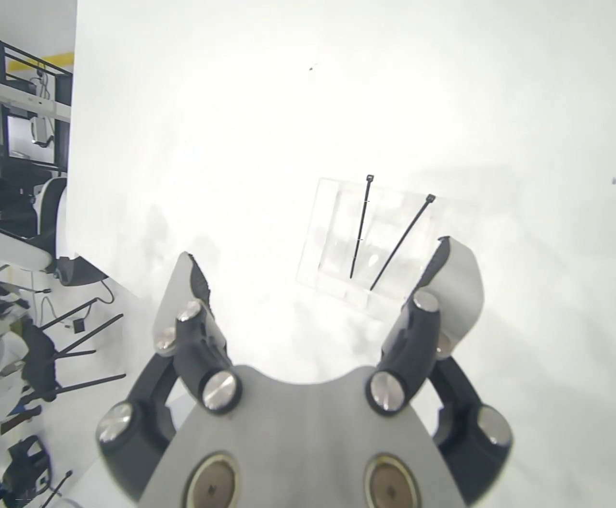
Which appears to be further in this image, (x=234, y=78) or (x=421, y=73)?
(x=234, y=78)

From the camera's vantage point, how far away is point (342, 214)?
20.3 cm

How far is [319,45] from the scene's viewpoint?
201 millimetres

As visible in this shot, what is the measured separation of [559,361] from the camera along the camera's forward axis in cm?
14.4

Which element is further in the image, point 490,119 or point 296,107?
point 296,107

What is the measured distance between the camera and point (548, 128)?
13.5cm

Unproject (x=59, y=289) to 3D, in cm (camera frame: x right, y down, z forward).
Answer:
(-272.8, 46.8, 229.2)

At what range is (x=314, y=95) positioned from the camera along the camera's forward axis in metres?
0.207

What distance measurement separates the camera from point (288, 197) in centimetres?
23.0

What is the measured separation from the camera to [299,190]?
0.223m

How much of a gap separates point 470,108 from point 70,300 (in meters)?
3.420

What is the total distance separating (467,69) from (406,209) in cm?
10.4

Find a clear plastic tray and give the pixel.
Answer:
(314, 216)

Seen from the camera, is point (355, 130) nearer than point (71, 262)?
Yes

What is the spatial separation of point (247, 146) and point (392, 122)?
0.159m

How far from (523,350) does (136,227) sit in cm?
50.9

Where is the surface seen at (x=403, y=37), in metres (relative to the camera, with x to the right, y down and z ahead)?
(0.072, -0.165, 0.169)

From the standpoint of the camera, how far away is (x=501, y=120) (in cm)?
14.6
